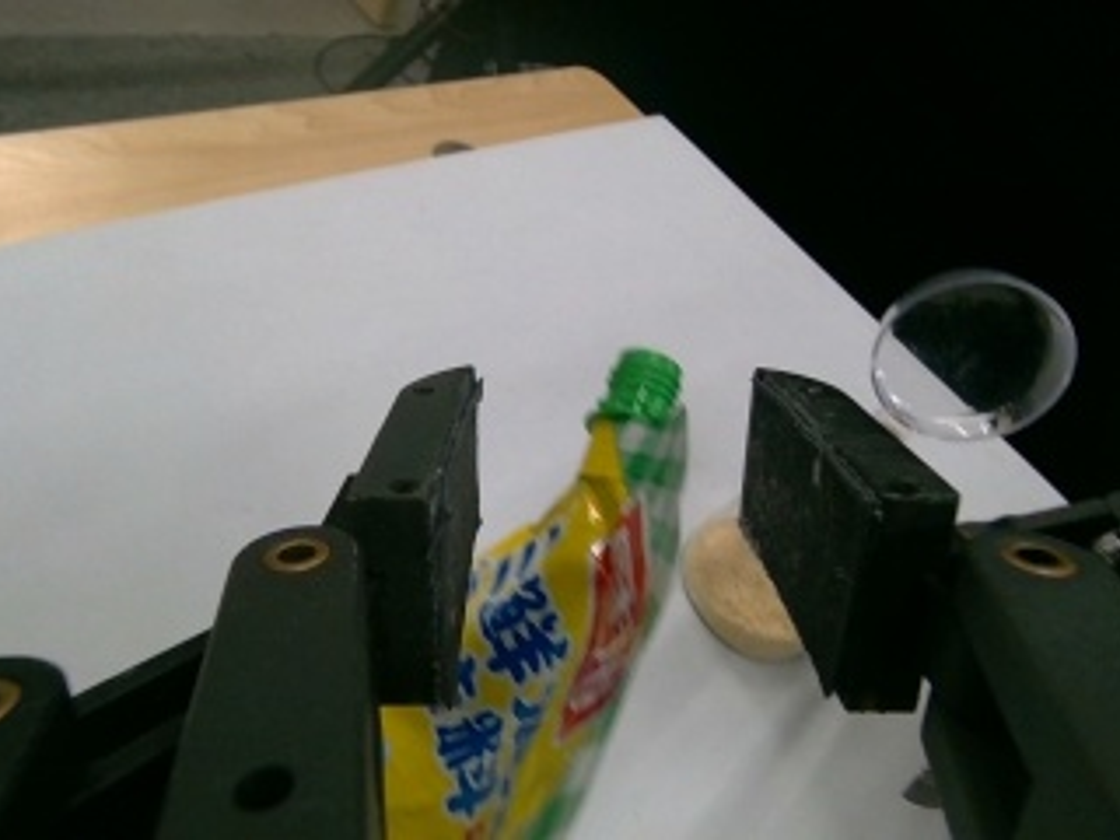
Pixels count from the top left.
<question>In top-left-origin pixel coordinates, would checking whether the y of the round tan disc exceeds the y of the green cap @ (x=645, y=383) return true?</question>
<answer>yes</answer>
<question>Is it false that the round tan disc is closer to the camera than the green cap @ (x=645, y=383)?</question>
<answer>yes</answer>
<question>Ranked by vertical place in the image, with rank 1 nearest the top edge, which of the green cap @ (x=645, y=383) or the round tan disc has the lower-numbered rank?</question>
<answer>the green cap</answer>
